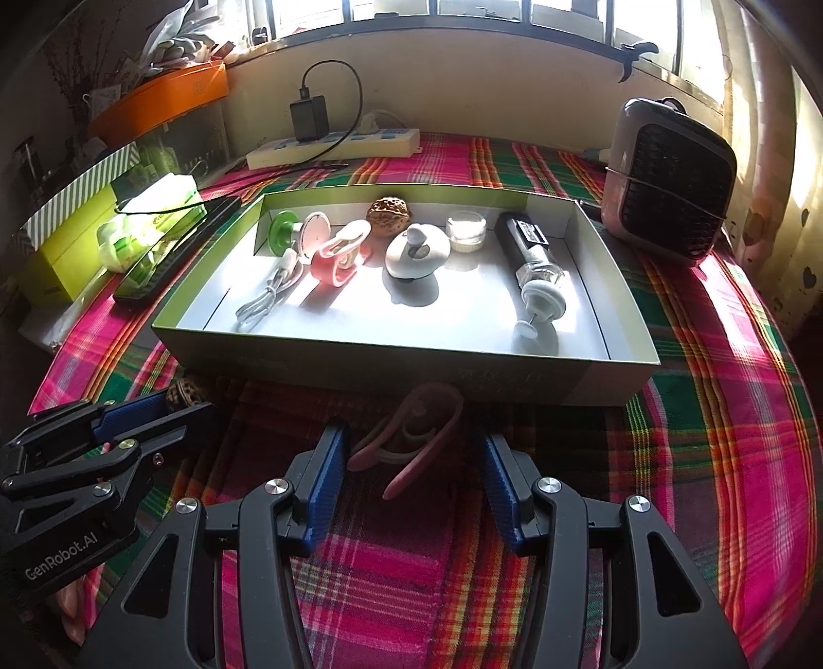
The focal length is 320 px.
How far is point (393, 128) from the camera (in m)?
0.370
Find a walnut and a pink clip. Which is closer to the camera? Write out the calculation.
Walnut: at (390, 217), depth: about 19.7 cm
Pink clip: at (430, 412), depth: about 12.3 cm
Depths: 12.3 < 19.7
Closer to the camera: pink clip
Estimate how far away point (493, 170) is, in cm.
31.8
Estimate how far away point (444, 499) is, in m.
0.110
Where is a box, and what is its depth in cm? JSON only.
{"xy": [610, 351], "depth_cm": 14.4}
